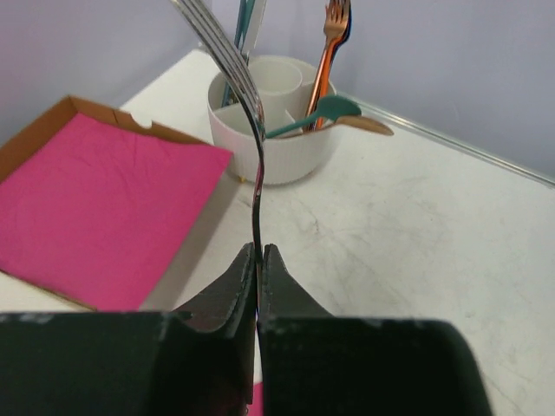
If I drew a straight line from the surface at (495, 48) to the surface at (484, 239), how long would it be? 0.252 m
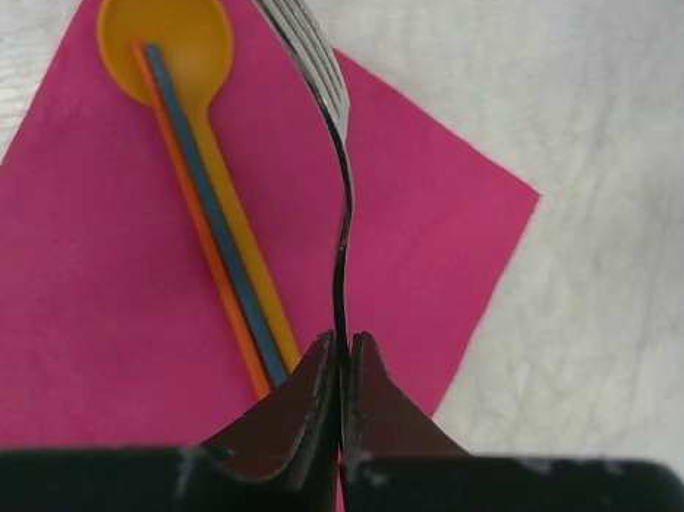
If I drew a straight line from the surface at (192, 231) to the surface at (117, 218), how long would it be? 0.026 m
